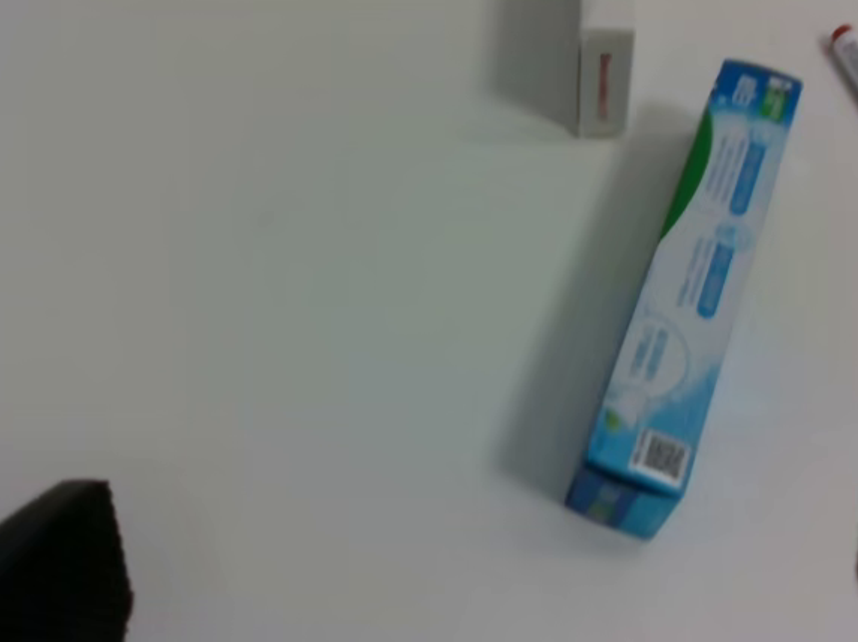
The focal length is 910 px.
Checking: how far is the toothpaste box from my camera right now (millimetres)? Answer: 392
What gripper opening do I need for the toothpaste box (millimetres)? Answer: 40
